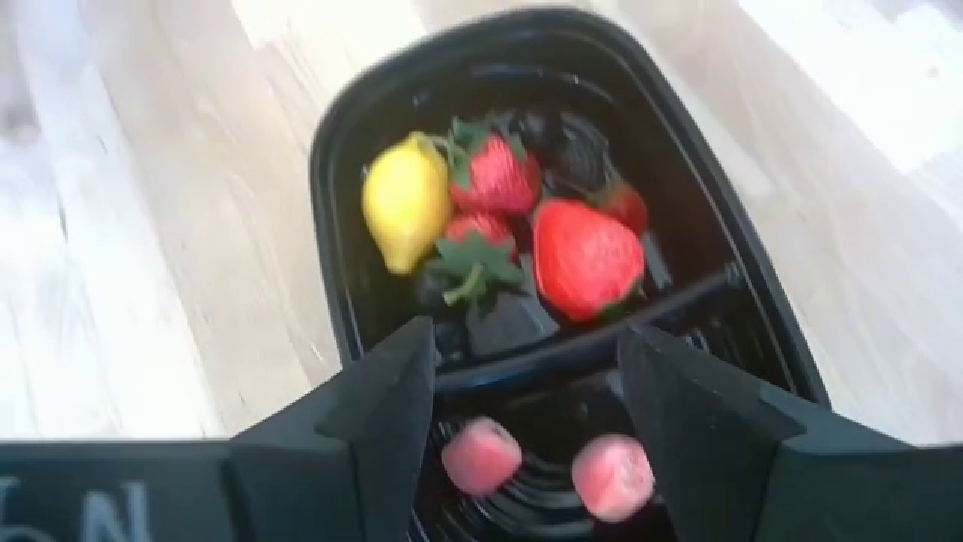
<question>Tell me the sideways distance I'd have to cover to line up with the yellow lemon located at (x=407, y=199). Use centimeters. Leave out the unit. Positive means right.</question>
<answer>-4.3</answer>
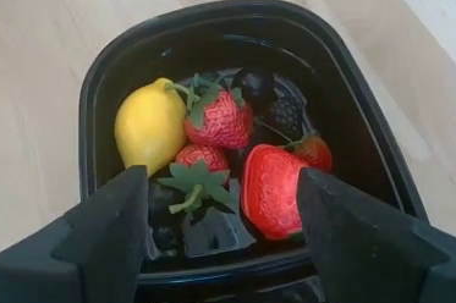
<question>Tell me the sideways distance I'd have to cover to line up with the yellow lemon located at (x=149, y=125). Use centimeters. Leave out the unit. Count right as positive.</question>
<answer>-3.0</answer>
